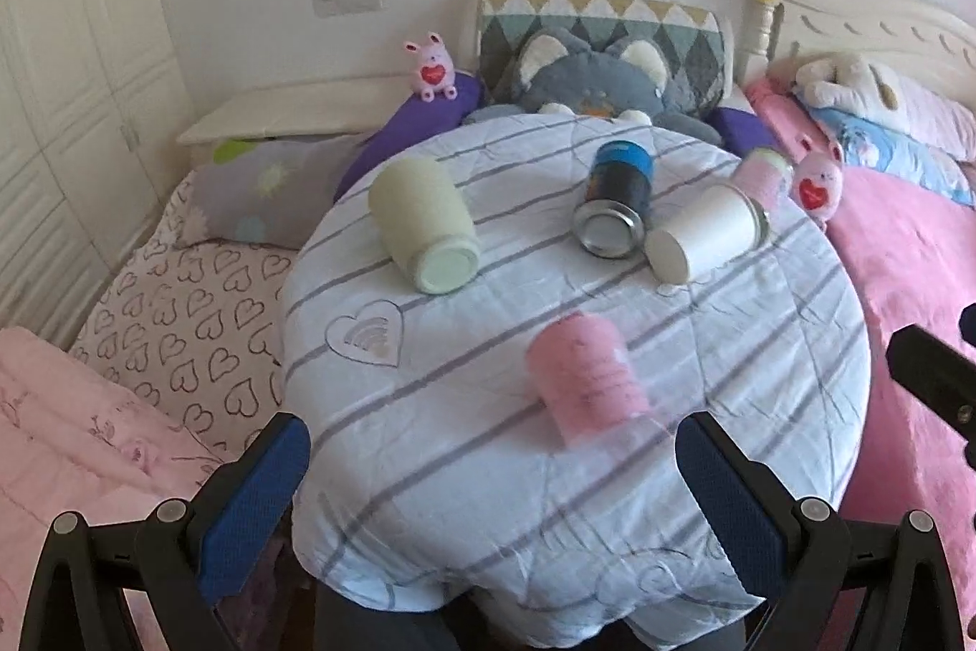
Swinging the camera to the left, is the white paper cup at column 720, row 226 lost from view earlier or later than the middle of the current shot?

earlier

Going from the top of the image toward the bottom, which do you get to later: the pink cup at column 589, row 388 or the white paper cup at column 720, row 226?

the pink cup

